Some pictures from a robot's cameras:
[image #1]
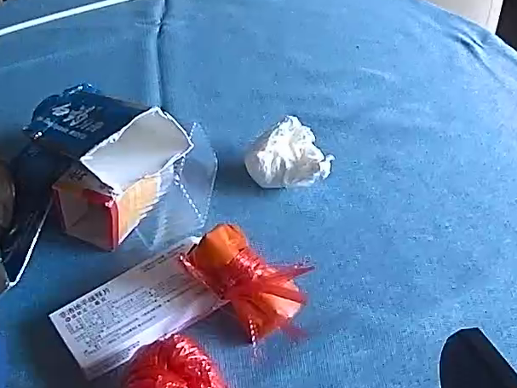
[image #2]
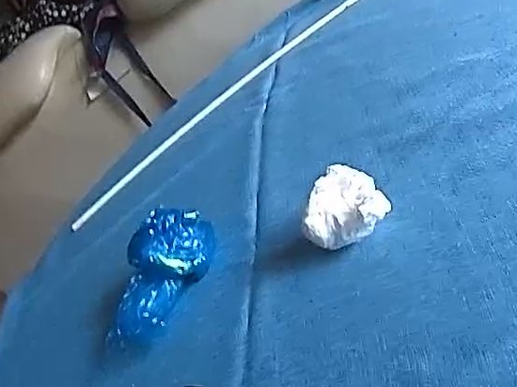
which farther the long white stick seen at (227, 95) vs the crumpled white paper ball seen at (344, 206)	The long white stick
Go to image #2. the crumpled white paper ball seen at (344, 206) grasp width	0.059 meters
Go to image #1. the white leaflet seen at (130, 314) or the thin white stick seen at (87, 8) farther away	The thin white stick
